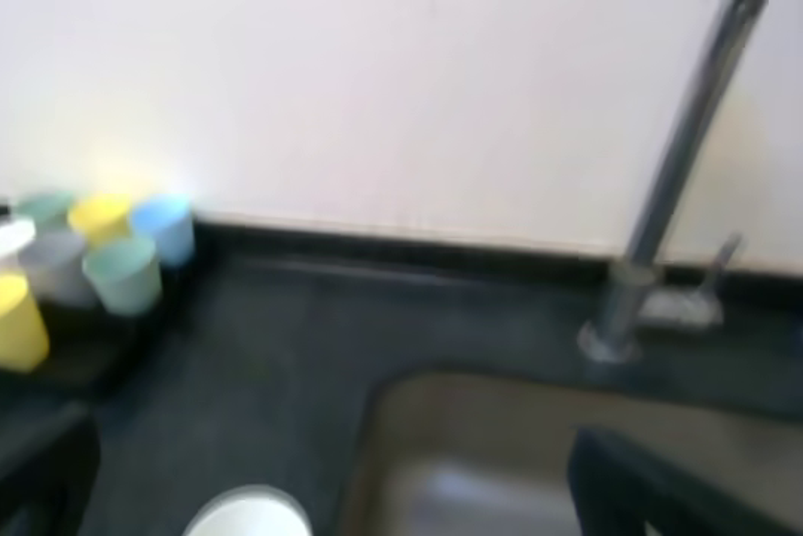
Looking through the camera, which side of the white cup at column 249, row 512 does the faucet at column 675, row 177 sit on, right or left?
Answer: right
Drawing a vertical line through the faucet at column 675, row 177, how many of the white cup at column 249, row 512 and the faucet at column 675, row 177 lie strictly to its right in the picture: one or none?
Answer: none
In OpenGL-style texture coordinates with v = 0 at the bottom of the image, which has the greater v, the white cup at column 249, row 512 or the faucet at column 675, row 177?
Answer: the faucet
